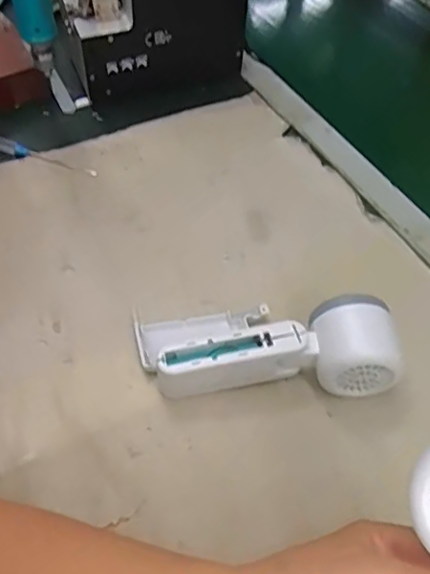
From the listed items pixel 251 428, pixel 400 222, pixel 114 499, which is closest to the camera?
pixel 114 499

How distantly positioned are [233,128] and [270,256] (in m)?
0.18

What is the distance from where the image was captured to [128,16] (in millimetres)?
573

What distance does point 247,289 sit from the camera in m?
0.47

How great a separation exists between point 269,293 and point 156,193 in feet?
0.50

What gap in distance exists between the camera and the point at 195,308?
0.46m

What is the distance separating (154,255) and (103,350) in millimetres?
99

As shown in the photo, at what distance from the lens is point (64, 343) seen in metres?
0.42

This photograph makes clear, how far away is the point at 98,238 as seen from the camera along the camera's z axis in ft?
1.60

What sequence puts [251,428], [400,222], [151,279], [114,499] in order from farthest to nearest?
[400,222], [151,279], [251,428], [114,499]

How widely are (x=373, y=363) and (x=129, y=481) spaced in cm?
17.5

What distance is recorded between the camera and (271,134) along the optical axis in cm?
58.4

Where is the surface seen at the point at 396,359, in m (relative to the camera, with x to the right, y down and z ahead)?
(0.120, 0.048, 0.384)

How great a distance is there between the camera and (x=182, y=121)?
1.986 ft

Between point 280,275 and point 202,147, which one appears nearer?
point 280,275

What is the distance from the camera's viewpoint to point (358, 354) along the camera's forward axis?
1.241 ft

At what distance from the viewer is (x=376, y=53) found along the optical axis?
1.12 metres

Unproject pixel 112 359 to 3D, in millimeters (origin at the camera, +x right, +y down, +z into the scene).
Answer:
(-77, 54, 421)

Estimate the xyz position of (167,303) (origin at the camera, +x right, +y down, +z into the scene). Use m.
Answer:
(-0.038, 0.013, 0.456)

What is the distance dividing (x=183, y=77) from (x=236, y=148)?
0.368ft

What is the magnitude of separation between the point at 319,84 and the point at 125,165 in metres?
0.96

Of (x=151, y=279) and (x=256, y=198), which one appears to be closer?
(x=151, y=279)

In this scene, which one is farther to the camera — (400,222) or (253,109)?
(253,109)
